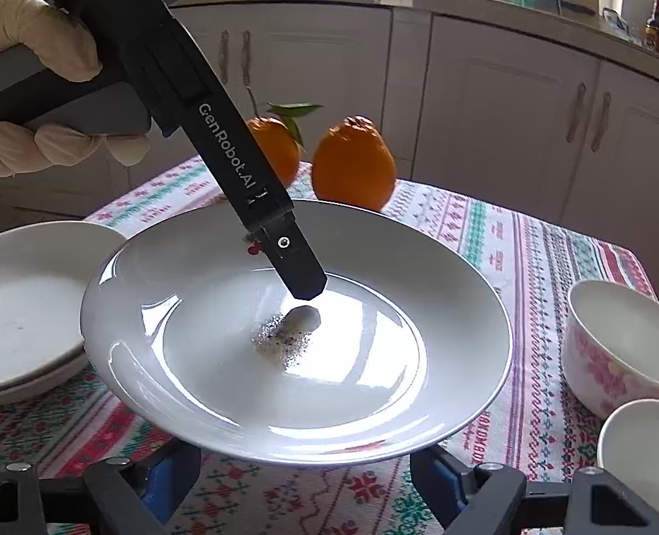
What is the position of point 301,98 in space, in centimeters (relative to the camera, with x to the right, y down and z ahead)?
(-6.4, -41.6, 106.0)

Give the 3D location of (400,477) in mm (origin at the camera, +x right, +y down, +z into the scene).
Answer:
(35, 98, 197)

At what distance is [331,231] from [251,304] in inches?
2.37

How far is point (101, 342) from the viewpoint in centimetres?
13.3

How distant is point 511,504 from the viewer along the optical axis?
7.1cm

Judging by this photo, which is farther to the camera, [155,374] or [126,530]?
[155,374]

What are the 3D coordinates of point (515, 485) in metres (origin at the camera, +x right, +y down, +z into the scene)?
(0.038, 0.042, 0.078)

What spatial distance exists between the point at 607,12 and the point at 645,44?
0.15 m

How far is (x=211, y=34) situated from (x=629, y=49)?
97.3 cm

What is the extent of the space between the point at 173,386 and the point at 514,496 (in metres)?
0.12

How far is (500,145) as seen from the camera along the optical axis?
38.50 inches

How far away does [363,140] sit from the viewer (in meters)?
0.40

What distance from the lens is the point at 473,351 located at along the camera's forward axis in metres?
0.16

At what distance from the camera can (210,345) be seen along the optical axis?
16.9 centimetres

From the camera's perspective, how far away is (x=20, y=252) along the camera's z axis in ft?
0.97

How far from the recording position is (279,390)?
0.517 feet

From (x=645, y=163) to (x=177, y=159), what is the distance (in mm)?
1222

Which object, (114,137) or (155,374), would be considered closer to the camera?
(155,374)

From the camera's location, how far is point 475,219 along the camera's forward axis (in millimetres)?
475

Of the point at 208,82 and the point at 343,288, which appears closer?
the point at 208,82

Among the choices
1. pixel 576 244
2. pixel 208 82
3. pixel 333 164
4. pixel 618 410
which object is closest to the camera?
pixel 208 82

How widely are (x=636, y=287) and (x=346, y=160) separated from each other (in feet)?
1.04

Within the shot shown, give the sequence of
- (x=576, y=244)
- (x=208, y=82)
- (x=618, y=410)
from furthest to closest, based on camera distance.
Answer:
(x=576, y=244) → (x=618, y=410) → (x=208, y=82)
